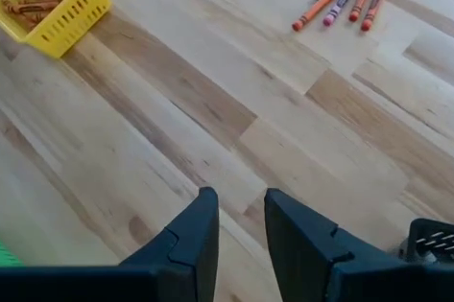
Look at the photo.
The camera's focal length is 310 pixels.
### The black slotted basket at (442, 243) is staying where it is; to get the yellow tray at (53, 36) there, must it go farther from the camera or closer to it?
Closer

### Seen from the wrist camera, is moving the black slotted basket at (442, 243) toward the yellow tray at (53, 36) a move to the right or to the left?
Left

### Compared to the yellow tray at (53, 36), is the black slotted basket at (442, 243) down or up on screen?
Down

